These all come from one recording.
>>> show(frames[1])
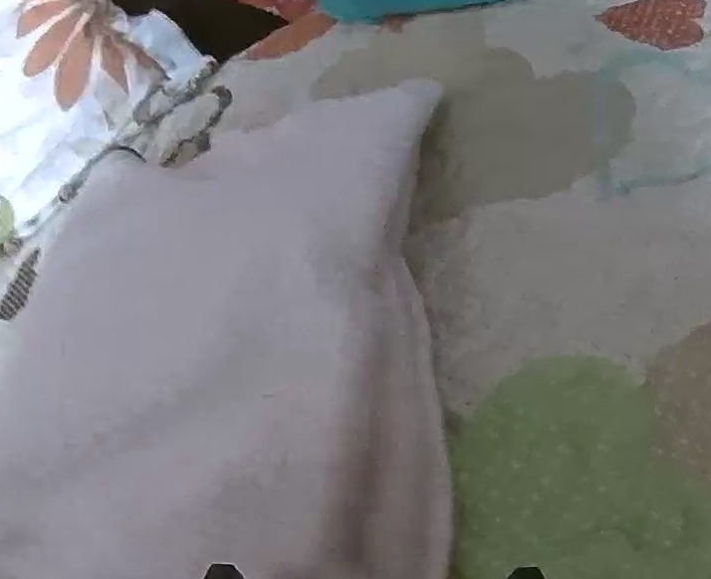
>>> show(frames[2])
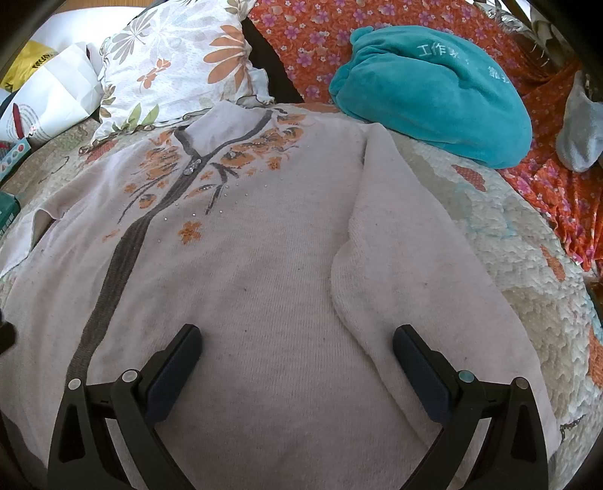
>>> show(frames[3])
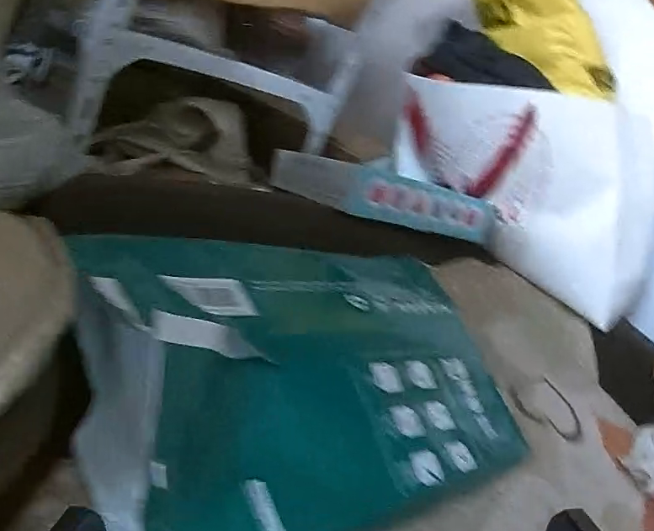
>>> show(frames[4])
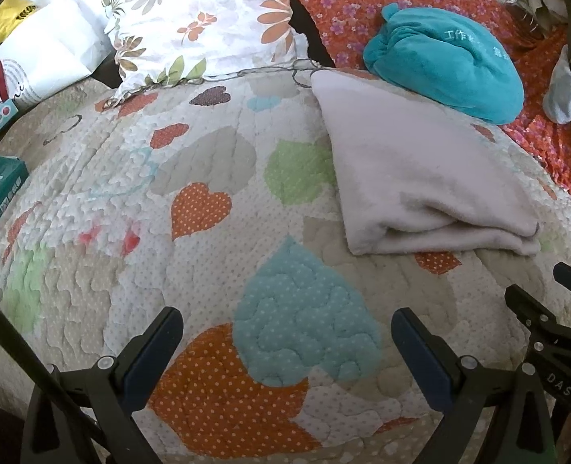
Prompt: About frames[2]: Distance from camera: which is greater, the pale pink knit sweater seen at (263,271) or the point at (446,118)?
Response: the point at (446,118)

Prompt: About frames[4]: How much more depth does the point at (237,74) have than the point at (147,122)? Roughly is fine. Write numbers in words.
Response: eighty-two millimetres

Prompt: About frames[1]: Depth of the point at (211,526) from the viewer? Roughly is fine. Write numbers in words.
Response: one hundred fifty-eight millimetres

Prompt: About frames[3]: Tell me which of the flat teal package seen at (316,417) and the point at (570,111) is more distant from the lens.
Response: the point at (570,111)

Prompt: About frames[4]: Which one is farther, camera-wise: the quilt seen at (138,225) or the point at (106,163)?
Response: the point at (106,163)

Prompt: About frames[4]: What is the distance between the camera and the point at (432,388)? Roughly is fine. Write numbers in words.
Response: sixty-one millimetres

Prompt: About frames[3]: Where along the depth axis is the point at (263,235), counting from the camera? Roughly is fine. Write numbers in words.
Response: four hundred eighty-seven millimetres

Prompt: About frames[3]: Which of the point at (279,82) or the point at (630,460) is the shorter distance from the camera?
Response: the point at (630,460)

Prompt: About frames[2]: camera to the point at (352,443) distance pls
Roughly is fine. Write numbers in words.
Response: seventy-five millimetres

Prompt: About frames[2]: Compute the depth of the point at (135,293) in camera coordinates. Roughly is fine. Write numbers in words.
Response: one hundred twelve millimetres

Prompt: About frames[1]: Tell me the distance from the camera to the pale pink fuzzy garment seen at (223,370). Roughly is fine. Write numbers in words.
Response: one hundred eighty-nine millimetres

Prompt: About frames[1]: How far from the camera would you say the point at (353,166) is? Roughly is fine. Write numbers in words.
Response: two hundred thirty-six millimetres

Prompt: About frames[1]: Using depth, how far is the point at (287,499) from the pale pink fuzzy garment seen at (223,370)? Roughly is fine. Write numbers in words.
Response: fifty-three millimetres

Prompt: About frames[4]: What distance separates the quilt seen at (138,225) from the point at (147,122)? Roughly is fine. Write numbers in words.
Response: two hundred thirty millimetres

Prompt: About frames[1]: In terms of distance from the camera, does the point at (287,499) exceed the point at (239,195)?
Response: no

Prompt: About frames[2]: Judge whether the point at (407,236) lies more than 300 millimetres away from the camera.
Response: no

